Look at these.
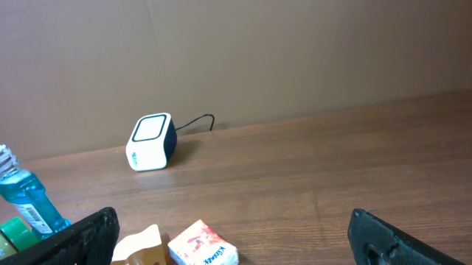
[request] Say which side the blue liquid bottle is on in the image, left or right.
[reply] left
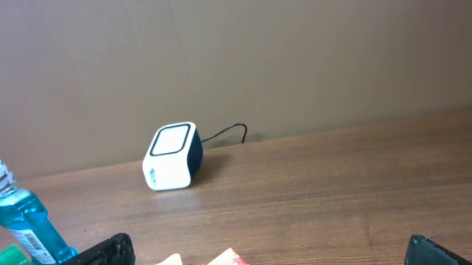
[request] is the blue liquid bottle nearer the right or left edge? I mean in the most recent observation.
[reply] left
